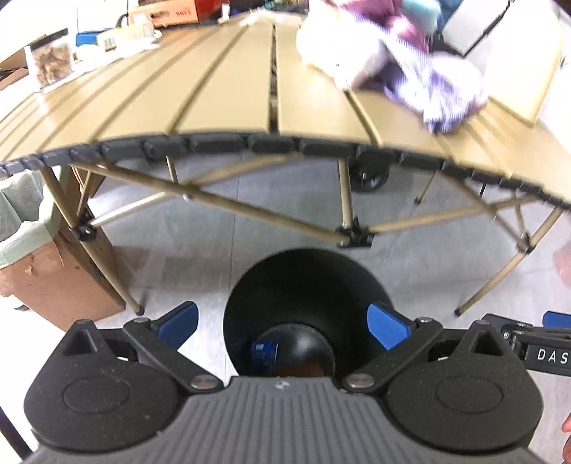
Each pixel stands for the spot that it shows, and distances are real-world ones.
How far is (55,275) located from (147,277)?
0.27 metres

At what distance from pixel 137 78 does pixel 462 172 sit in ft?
0.99

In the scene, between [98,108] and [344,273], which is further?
[344,273]

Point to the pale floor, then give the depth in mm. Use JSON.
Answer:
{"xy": [428, 257], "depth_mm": 717}

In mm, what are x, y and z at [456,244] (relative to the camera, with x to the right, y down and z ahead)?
(579, 19, 760)

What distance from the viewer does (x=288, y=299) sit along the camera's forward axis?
47.4 centimetres

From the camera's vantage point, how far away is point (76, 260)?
14.58 inches

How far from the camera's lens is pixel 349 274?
377mm

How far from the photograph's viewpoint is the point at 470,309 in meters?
0.61

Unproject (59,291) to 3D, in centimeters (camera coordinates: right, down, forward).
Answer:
(-44.7, 10.4, 38.4)

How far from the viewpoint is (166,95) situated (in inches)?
6.77

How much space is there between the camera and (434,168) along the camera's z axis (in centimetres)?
14.6

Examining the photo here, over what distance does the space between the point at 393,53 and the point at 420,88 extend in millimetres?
36

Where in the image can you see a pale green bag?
[32,236]

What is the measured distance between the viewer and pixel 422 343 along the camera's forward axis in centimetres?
7.5

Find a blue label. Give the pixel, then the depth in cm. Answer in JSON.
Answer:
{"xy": [264, 352], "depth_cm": 49.2}

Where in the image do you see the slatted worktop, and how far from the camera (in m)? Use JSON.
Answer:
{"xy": [214, 93], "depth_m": 0.174}

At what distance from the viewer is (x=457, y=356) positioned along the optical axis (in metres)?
0.06

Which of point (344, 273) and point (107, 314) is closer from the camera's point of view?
point (344, 273)

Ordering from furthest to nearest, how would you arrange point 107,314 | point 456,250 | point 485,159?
point 456,250 → point 107,314 → point 485,159

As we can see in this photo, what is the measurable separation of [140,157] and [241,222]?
2.001 ft

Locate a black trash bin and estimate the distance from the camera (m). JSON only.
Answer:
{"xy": [303, 307], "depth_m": 0.505}
